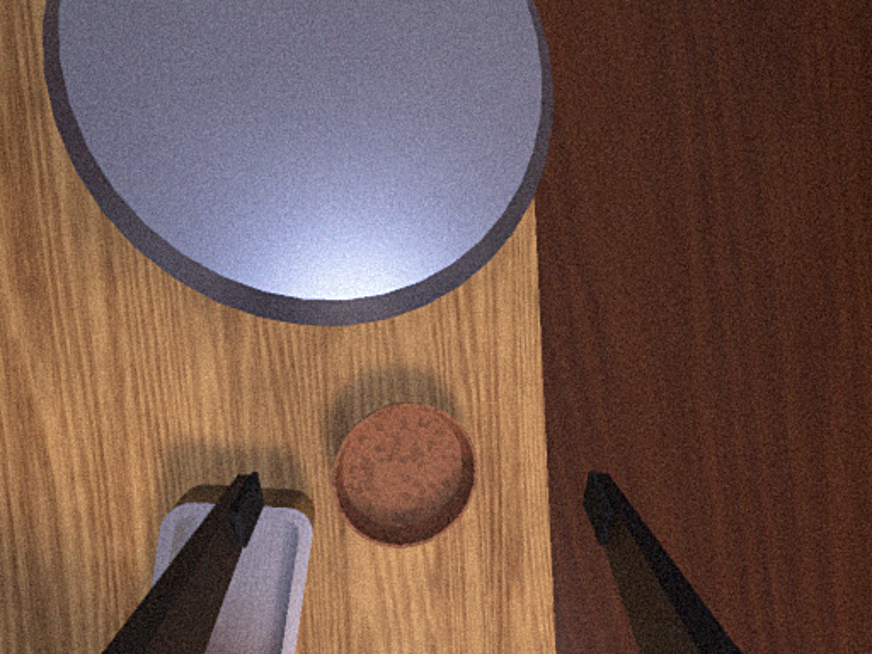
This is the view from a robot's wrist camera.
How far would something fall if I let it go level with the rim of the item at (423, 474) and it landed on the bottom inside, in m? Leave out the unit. 0.01
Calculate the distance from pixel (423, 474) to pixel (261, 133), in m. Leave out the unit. 0.15
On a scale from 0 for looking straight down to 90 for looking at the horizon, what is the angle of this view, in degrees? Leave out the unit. 12
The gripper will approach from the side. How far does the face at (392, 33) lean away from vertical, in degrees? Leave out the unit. 90
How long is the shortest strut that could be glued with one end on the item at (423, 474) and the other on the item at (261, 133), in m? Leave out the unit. 0.04
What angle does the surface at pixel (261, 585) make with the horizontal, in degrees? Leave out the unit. 0
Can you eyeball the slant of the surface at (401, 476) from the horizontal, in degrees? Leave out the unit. 0
